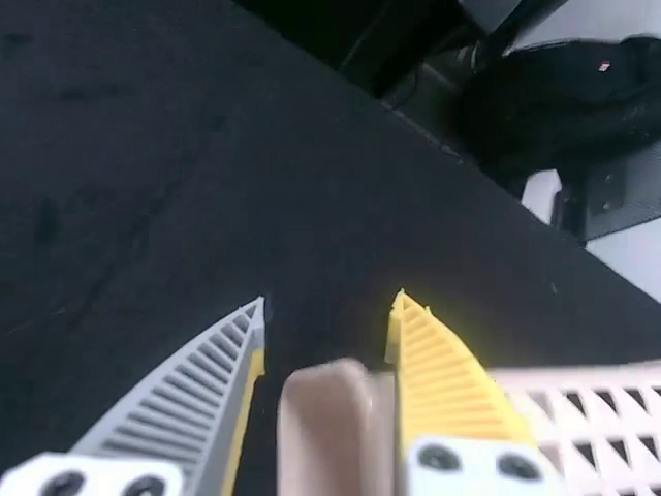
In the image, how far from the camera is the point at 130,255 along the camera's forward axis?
0.179m

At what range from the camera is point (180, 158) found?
0.200 meters

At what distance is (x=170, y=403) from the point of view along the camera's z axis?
0.089m

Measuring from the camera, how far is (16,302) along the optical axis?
0.524 feet

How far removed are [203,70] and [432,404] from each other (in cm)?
18.5

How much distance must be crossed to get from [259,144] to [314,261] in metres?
0.061

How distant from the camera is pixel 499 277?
247 mm

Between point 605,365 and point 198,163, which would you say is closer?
point 198,163

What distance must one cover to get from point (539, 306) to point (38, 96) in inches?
10.02

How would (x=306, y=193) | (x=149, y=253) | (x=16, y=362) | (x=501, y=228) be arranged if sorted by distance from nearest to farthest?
1. (x=16, y=362)
2. (x=149, y=253)
3. (x=306, y=193)
4. (x=501, y=228)

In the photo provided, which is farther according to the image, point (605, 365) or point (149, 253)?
point (605, 365)

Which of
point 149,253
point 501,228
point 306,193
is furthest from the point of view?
point 501,228

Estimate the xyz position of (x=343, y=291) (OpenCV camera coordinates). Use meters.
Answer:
(0.011, 0.022, 0.209)

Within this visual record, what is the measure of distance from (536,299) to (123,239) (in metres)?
0.206

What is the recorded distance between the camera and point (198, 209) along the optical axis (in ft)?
0.642

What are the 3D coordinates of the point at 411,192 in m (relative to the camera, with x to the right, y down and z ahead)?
(0.048, -0.025, 0.243)

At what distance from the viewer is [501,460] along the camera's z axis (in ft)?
0.248

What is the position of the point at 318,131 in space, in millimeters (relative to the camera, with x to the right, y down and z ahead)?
(0, -55, 233)

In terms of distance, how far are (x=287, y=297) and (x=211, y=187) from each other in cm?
5.7

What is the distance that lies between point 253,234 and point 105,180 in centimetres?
6.2

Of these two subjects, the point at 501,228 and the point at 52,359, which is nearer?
the point at 52,359

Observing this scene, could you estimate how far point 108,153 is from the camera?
0.189 metres

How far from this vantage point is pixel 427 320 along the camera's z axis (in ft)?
0.399
